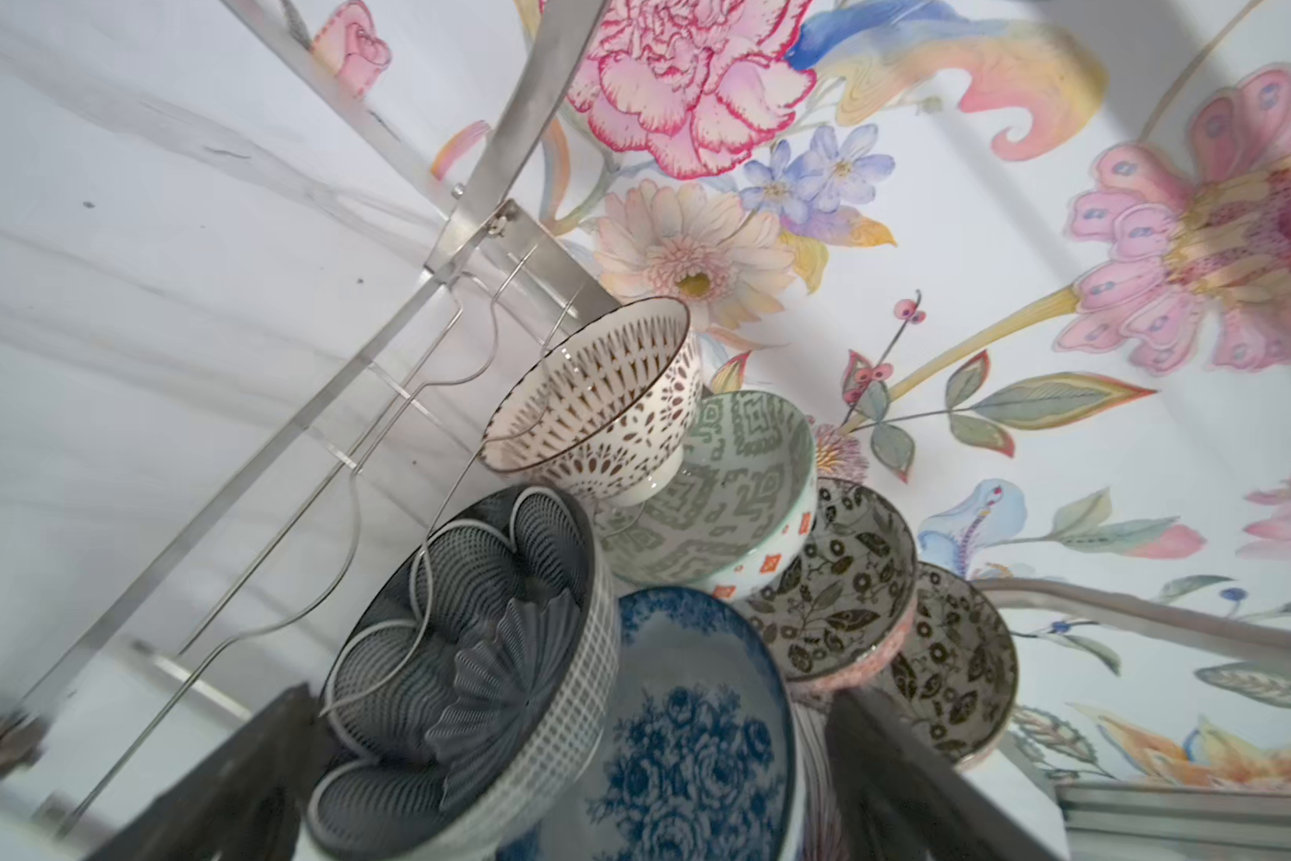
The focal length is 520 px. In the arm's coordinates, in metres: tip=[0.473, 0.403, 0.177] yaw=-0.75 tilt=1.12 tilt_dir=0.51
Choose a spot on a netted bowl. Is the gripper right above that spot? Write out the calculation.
Netted bowl: at (472, 662)
Going straight down, the gripper lands at: (378, 741)
Error right in the picture ≈ 0.028 m
Error up in the picture ≈ 0.025 m
Picture right, in the arm's axes = (cos(yaw), sin(yaw)) = (cos(-0.75), sin(-0.75)) = (0.732, -0.682)
Picture up, in the arm's axes = (-sin(yaw), cos(yaw)) = (0.682, 0.732)
Move = error right × picture right + error up × picture up = 0.028 × (0.732, -0.682) + 0.025 × (0.682, 0.732) = (0.038, -0.001) m
New position = tip + move = (0.473, 0.403) + (0.038, -0.001) = (0.511, 0.402) m
Length of the move = √(0.038² + (-0.001)²) = 0.038 m
Lined up (within 0.02 m)? 0.038 ≥ 0.02, so no
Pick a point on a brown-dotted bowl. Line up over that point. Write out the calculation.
Brown-dotted bowl: at (608, 390)
Going straight down, the gripper lands at: (378, 741)
Error right in the picture ≈ 0.091 m
Error up in the picture ≈ 0.159 m
Picture right, in the arm's axes = (cos(yaw), sin(yaw)) = (cos(-0.75), sin(-0.75)) = (0.732, -0.682)
Picture up, in the arm's axes = (-sin(yaw), cos(yaw)) = (0.682, 0.732)
Move = error right × picture right + error up × picture up = 0.091 × (0.732, -0.682) + 0.159 × (0.682, 0.732) = (0.175, 0.054) m
New position = tip + move = (0.473, 0.403) + (0.175, 0.054) = (0.648, 0.457) m
Length of the move = √(0.175² + 0.054²) = 0.183 m
Lined up before the move (within 0.02 m)? 0.183 ≥ 0.02, so no
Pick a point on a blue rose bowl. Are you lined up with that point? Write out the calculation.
Blue rose bowl: at (682, 767)
Going straight down, the gripper lands at: (378, 741)
Error right in the picture ≈ 0.112 m
Error up in the picture ≈ -0.008 m
Picture right, in the arm's axes = (cos(yaw), sin(yaw)) = (cos(-0.75), sin(-0.75)) = (0.732, -0.682)
Picture up, in the arm's axes = (-sin(yaw), cos(yaw)) = (0.682, 0.732)
Move = error right × picture right + error up × picture up = 0.112 × (0.732, -0.682) + (-0.008) × (0.682, 0.732) = (0.077, -0.082) m
New position = tip + move = (0.473, 0.403) + (0.077, -0.082) = (0.550, 0.321) m
Length of the move = √(0.077² + (-0.082)²) = 0.112 m
Lined up (within 0.02 m)? 0.112 ≥ 0.02, so no
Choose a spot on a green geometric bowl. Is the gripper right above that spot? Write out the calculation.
Green geometric bowl: at (729, 495)
Going straight down, the gripper lands at: (378, 741)
Error right in the picture ≈ 0.167 m
Error up in the picture ≈ 0.114 m
Picture right, in the arm's axes = (cos(yaw), sin(yaw)) = (cos(-0.75), sin(-0.75)) = (0.732, -0.682)
Picture up, in the arm's axes = (-sin(yaw), cos(yaw)) = (0.682, 0.732)
Move = error right × picture right + error up × picture up = 0.167 × (0.732, -0.682) + 0.114 × (0.682, 0.732) = (0.200, -0.030) m
New position = tip + move = (0.473, 0.403) + (0.200, -0.030) = (0.673, 0.373) m
Length of the move = √(0.200² + (-0.030)²) = 0.202 m
Lined up (within 0.02 m)? 0.202 ≥ 0.02, so no
